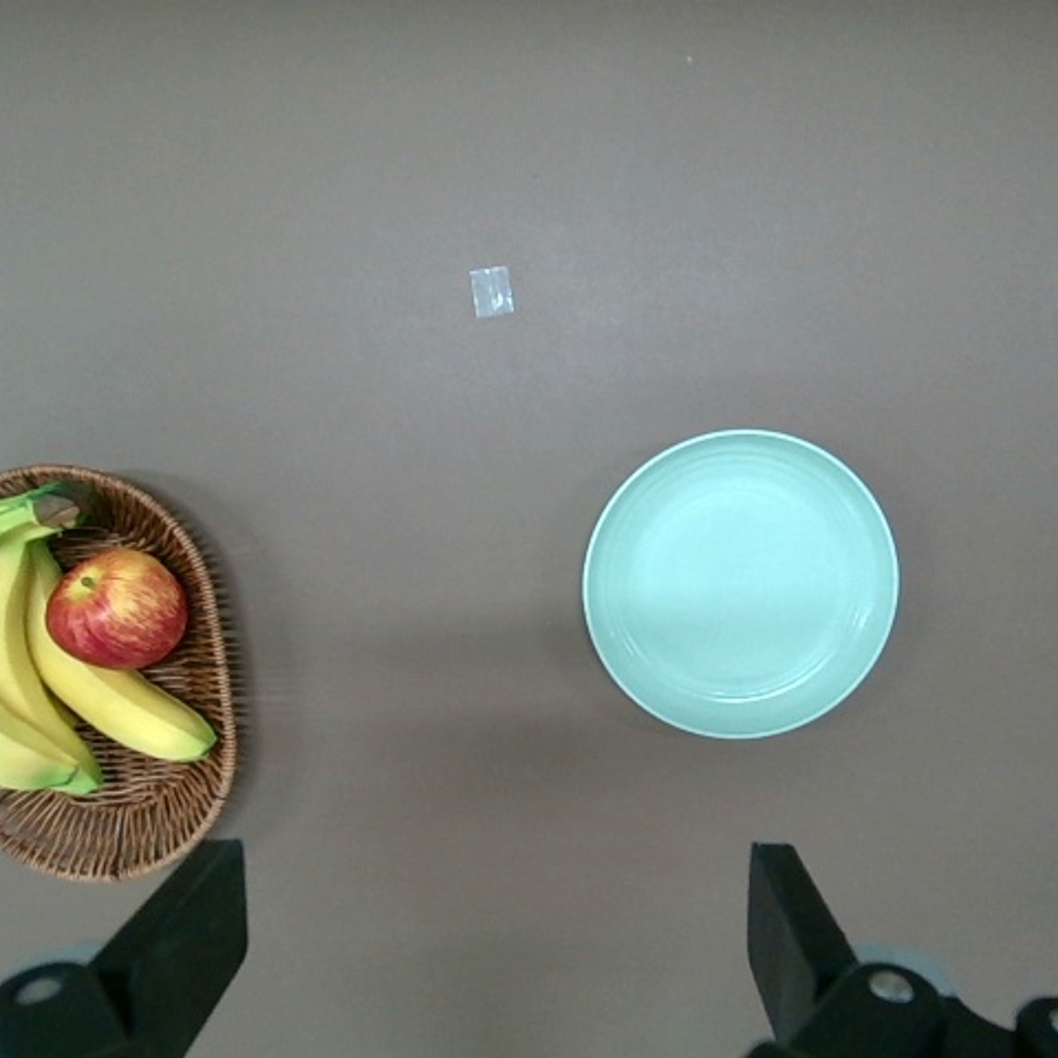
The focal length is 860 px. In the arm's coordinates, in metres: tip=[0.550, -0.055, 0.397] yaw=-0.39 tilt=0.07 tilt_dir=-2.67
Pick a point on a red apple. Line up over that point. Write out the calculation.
Red apple: pixel (117, 609)
Spot straight below the gripper: (568, 544)
Offset right in the picture ~ -0.268 m
Offset up in the picture ~ -0.026 m
Picture right, in the arm's axes = (cos(yaw), sin(yaw)) = (cos(-0.39), sin(-0.39)) = (0.925, -0.380)
Picture up, in the arm's axes = (-sin(yaw), cos(yaw)) = (0.380, 0.925)
Move = offset right * picture right + offset up * picture up = -0.268 * (0.925, -0.380) + (-0.026) * (0.380, 0.925) = (-0.258, 0.078) m
Goal = tip + move = (0.550, -0.055) + (-0.258, 0.078) = (0.292, 0.023) m
Length of the move = sqrt((-0.258)**2 + 0.078**2) = 0.270 m
Already lined up (within 0.02 m)? 0.270 >= 0.02, so no
